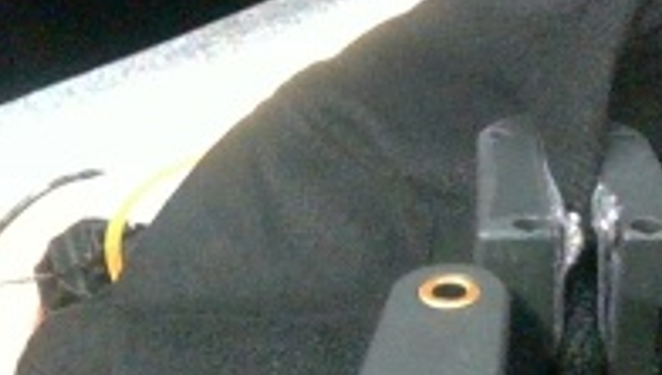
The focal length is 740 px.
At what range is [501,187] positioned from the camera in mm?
87

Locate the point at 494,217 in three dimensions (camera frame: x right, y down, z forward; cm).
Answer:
(1.9, 0.3, 8.1)

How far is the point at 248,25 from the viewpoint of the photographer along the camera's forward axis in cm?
160.7

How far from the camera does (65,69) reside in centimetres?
153.8

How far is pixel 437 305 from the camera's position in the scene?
0.07m

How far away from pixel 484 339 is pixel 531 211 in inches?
0.82

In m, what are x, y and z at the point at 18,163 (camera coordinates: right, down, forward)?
(-0.539, -0.046, 1.433)

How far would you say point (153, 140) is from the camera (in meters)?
0.64

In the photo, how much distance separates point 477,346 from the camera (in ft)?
0.21

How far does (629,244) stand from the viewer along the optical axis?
7.4 centimetres

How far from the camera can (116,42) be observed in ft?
5.08

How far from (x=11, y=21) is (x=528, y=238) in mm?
1503

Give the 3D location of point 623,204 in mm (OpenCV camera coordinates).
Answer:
(33, 2, 80)

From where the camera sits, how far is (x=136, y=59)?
1.59 metres
